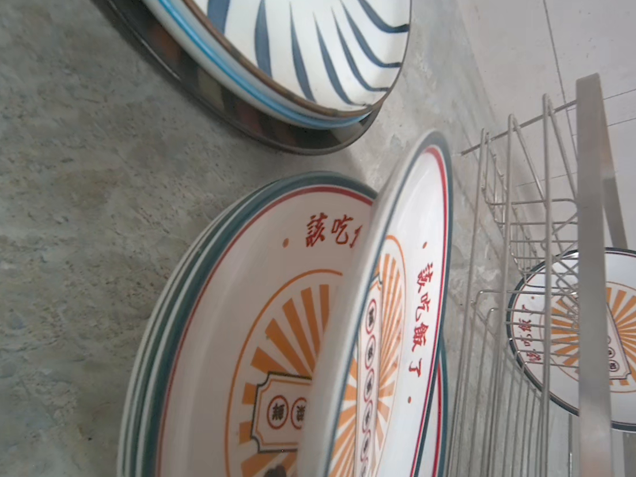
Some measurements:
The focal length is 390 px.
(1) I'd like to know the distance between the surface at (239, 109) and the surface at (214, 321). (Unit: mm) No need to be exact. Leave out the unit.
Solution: 77
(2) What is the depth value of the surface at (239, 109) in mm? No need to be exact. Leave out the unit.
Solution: 150
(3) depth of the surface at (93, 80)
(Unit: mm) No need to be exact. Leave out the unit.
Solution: 130
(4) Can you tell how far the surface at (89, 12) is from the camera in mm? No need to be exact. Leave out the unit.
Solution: 133
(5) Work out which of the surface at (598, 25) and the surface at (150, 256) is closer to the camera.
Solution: surface at (150, 256)
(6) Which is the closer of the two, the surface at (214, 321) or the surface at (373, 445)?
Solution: surface at (214, 321)
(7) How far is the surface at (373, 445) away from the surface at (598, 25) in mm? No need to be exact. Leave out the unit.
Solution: 513
